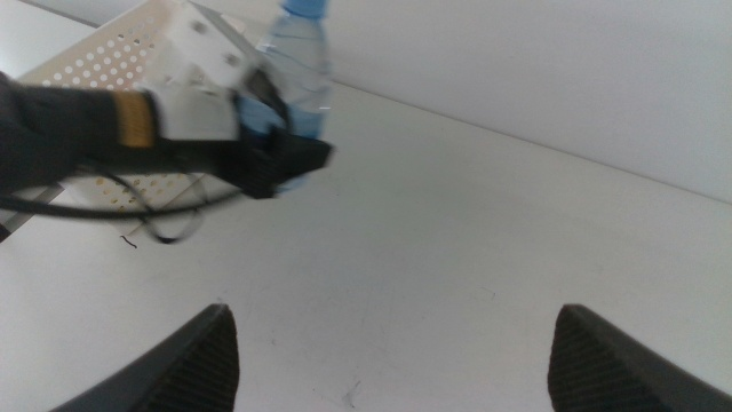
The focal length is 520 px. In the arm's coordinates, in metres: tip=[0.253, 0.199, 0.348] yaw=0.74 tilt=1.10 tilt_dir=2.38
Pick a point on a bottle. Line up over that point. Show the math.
Bottle: pixel (293, 45)
Where the gripper would land: below the picture
Error right in the picture ~ -0.067 m
Error up in the picture ~ 0.257 m
Picture right, in the arm's axes = (cos(yaw), sin(yaw)) = (cos(0.74), sin(0.74)) = (0.738, 0.674)
Picture up, in the arm's axes = (-sin(yaw), cos(yaw)) = (-0.674, 0.738)
Move = error right * picture right + error up * picture up = -0.067 * (0.738, 0.674) + 0.257 * (-0.674, 0.738) = (-0.223, 0.145) m
Target = tip + move = (0.253, 0.199) + (-0.223, 0.145) = (0.030, 0.344) m
Length of the move = sqrt((-0.223)**2 + 0.145**2) = 0.266 m
Already lined up (within 0.02 m)? 0.266 >= 0.02, so no
